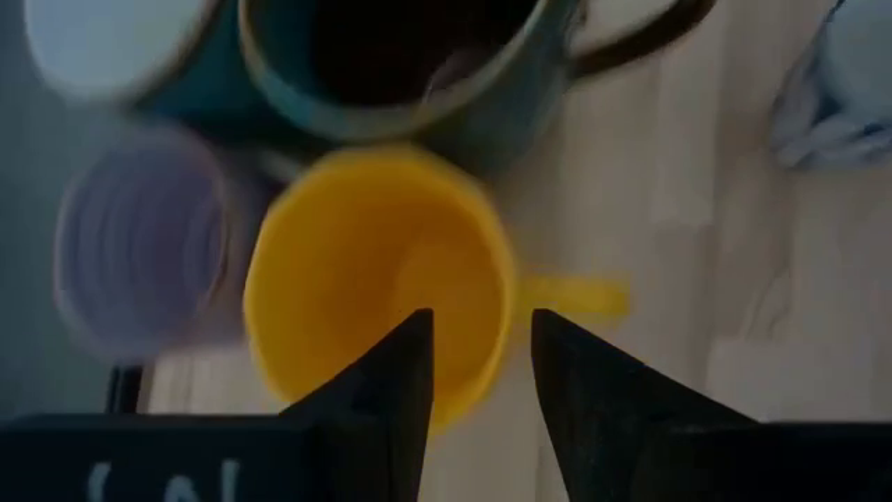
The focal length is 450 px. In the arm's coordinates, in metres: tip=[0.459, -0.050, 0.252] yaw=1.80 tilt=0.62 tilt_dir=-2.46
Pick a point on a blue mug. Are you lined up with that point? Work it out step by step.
Blue mug: at (471, 112)
Going straight down, the gripper lands at: (561, 342)
Offset right in the image: about -0.004 m
Offset up in the image: about 0.061 m
Image right, in the arm's axes = (cos(yaw), sin(yaw)) = (cos(1.80), sin(1.80)) = (-0.227, 0.974)
Image up, in the arm's axes = (-sin(yaw), cos(yaw)) = (-0.974, -0.227)
Move = offset right * image right + offset up * image up = -0.004 * (-0.227, 0.974) + 0.061 * (-0.974, -0.227) = (-0.059, -0.018) m
New position = tip + move = (0.459, -0.050) + (-0.059, -0.018) = (0.400, -0.068) m
Length of the move = sqrt((-0.059)^2 + (-0.018)^2) = 0.062 m
Lined up (within 0.02 m)? 0.062 >= 0.02, so no
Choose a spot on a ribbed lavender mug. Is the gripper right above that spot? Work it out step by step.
Ribbed lavender mug: at (162, 214)
Going straight down, the gripper lands at: (561, 342)
Offset right in the image: about -0.116 m
Offset up in the image: about 0.043 m
Image right, in the arm's axes = (cos(yaw), sin(yaw)) = (cos(1.80), sin(1.80)) = (-0.227, 0.974)
Image up, in the arm's axes = (-sin(yaw), cos(yaw)) = (-0.974, -0.227)
Move = offset right * image right + offset up * image up = -0.116 * (-0.227, 0.974) + 0.043 * (-0.974, -0.227) = (-0.016, -0.123) m
New position = tip + move = (0.459, -0.050) + (-0.016, -0.123) = (0.443, -0.173) m
Length of the move = sqrt((-0.016)^2 + (-0.123)^2) = 0.124 m
Lined up (within 0.02 m)? 0.124 >= 0.02, so no
